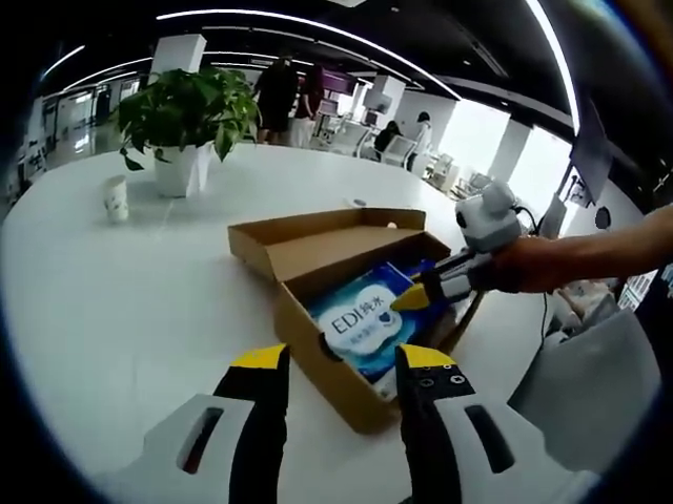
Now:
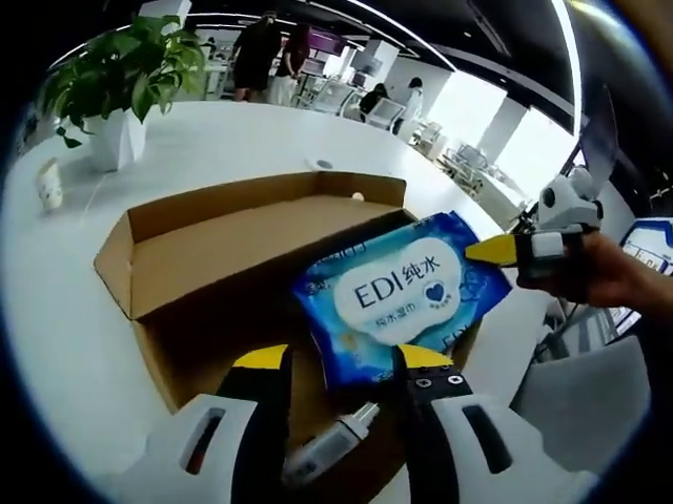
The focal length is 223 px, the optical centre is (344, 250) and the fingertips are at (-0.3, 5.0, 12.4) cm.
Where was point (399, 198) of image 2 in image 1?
[421, 225]
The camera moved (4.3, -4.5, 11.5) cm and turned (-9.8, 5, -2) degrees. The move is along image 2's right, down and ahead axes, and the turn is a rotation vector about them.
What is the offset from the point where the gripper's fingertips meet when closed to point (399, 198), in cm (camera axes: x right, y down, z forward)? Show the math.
Same point in image 1: (421, 225)
Lens distortion: small
Corrected for the turn = (421, 225) rotated by (9.8, -5, 2) degrees = (403, 189)
Parallax in y = 189 - 198 = -9 px, too small to triangulate
Estimated depth ≈ 28.2 cm
Right of the camera ≈ 7.2 cm
Down from the camera ≈ -6.8 cm
Offset = (right, down, depth) - fingertips = (7.2, -6.8, 28.2) - (-0.3, 5.0, 12.4) = (7.5, -11.8, 15.8) cm
Between the fingers? no
